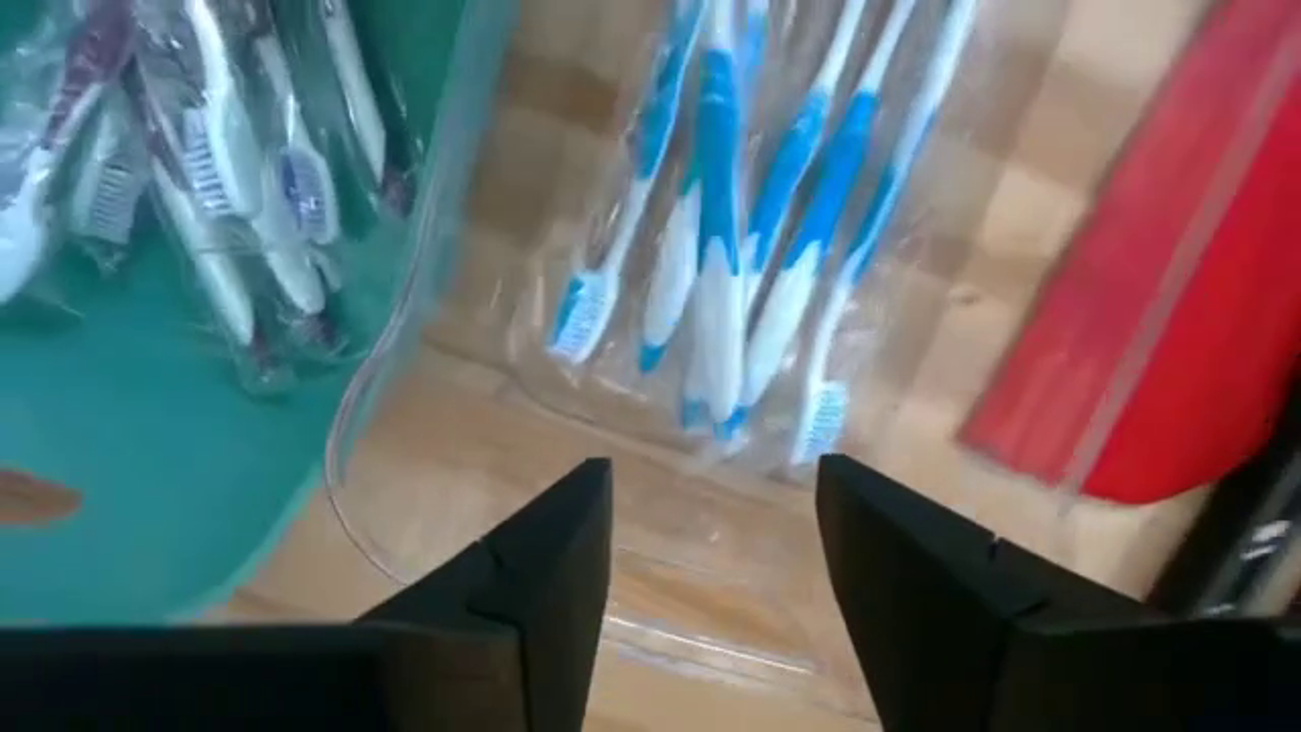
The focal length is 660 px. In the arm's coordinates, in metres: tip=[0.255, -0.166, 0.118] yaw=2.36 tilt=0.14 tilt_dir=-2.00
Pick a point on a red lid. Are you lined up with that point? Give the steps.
Red lid: pixel (1159, 306)
Going straight down, the gripper lands at: (714, 346)
Offset right in the image ≈ 0.153 m
Offset up in the image ≈ 0.013 m
Image right, in the arm's axes = (cos(yaw), sin(yaw)) = (cos(2.36), sin(2.36)) = (-0.710, 0.704)
Image up, in the arm's axes = (-sin(yaw), cos(yaw)) = (-0.704, -0.710)
Move = offset right * image right + offset up * image up = 0.153 * (-0.710, 0.704) + 0.013 * (-0.704, -0.710) = (-0.118, 0.098) m
Goal = tip + move = (0.255, -0.166) + (-0.118, 0.098) = (0.137, -0.068) m
Distance to move = sqrt((-0.118)^2 + 0.098^2) = 0.153 m
Lined up (within 0.02 m)? 0.153 >= 0.02, so no
